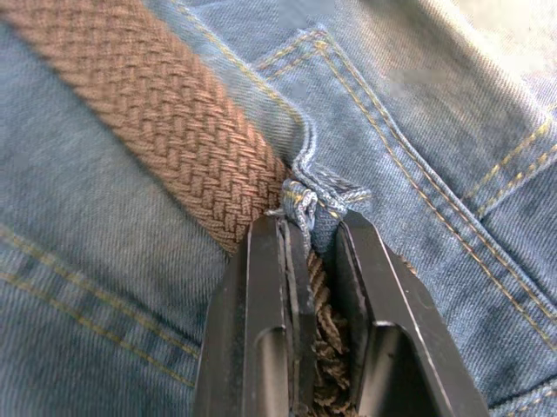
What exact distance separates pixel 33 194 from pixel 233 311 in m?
0.072

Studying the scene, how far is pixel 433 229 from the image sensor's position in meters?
0.104

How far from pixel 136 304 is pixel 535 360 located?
0.355 ft

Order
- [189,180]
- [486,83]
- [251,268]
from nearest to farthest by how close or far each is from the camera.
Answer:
[251,268] < [189,180] < [486,83]

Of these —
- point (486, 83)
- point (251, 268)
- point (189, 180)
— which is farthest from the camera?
point (486, 83)

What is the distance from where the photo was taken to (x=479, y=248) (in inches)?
3.97

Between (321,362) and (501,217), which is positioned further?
(501,217)

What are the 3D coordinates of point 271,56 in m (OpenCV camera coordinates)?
(-0.003, -0.052, 0.121)

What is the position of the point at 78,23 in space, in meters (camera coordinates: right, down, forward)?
(-0.055, -0.050, 0.094)

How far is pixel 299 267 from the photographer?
0.222 feet

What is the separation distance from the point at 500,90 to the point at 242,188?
9.5 cm

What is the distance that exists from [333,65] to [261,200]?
0.063 metres

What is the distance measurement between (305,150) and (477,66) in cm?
7.6

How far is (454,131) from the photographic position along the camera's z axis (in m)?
0.114

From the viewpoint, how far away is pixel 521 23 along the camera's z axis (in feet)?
0.449

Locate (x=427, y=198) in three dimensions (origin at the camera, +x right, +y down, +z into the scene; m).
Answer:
(0.046, -0.001, 0.106)

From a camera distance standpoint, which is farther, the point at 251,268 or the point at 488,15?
the point at 488,15

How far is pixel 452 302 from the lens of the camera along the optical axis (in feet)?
0.323

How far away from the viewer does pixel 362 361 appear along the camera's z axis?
2.42 inches

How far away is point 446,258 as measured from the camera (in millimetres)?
102

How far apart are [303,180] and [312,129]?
0.080ft

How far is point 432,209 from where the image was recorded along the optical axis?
10.6 centimetres

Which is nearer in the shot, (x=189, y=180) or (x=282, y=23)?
(x=189, y=180)
